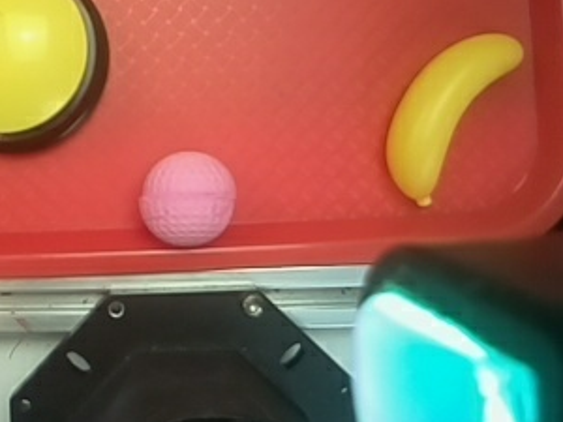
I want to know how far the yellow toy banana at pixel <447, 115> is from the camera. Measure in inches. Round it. 11 in.
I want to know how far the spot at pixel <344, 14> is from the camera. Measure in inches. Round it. 12 in.
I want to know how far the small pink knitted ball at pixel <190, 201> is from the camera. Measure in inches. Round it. 10 in.
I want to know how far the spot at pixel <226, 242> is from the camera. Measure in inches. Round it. 11 in.
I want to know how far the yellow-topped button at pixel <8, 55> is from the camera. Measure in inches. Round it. 9 in.
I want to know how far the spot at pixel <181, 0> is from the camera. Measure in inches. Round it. 11 in.
